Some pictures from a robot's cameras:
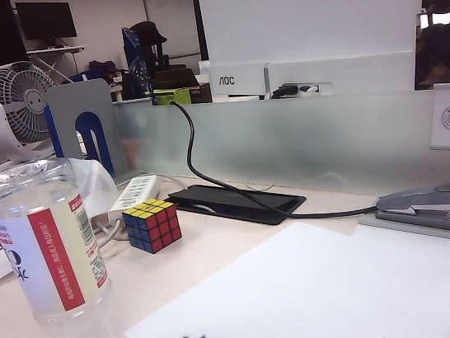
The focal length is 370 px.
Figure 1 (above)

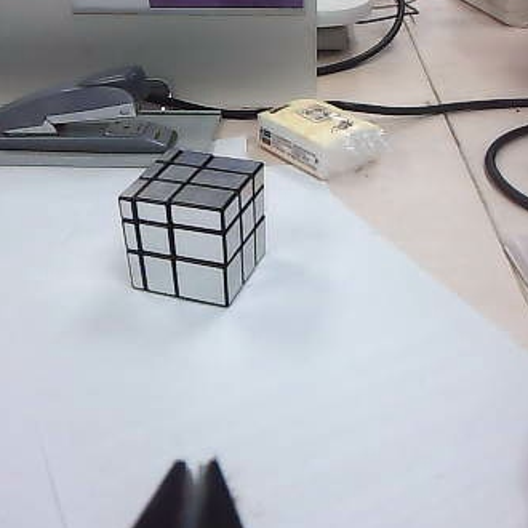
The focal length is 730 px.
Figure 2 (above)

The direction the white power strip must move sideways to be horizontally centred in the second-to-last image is right.
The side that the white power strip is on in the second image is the right.
